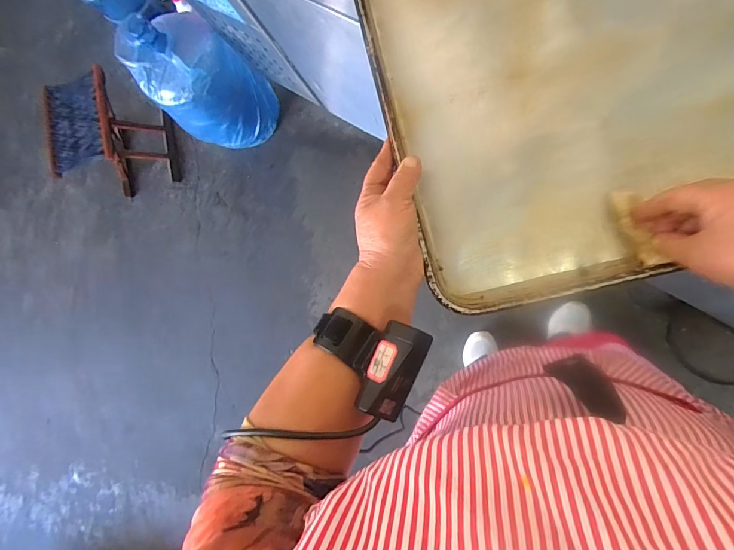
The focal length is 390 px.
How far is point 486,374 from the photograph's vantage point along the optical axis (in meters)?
0.427

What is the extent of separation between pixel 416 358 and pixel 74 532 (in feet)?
6.646

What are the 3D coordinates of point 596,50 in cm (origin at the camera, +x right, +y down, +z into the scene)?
(21.4, -21.0, 36.4)

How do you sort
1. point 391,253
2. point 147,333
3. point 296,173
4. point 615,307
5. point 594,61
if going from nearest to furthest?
point 391,253 → point 594,61 → point 615,307 → point 296,173 → point 147,333

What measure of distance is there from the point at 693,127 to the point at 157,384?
69.12 inches

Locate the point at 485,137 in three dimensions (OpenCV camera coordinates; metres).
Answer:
(0.111, -0.129, 0.368)

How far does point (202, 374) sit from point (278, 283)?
45.1cm

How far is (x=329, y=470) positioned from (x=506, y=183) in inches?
11.51

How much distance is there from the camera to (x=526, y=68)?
1.211 feet

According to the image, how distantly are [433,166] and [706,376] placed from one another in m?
1.156

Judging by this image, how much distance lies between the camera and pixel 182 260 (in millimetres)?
1516

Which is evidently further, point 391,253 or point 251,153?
point 251,153

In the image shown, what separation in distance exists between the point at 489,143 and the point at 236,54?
1.081 m

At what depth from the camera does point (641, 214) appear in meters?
0.323

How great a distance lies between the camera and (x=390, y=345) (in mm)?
286

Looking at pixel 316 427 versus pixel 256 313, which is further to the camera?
pixel 256 313

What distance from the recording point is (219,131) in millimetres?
1286

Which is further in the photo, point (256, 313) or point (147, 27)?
point (256, 313)

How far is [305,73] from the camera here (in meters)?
0.999

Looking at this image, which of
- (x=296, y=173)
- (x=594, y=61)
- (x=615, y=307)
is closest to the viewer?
(x=594, y=61)

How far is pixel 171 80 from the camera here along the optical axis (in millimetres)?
1094

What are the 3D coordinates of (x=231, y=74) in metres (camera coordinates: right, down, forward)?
(-0.401, -0.593, 1.152)

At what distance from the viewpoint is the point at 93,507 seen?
1.509 m
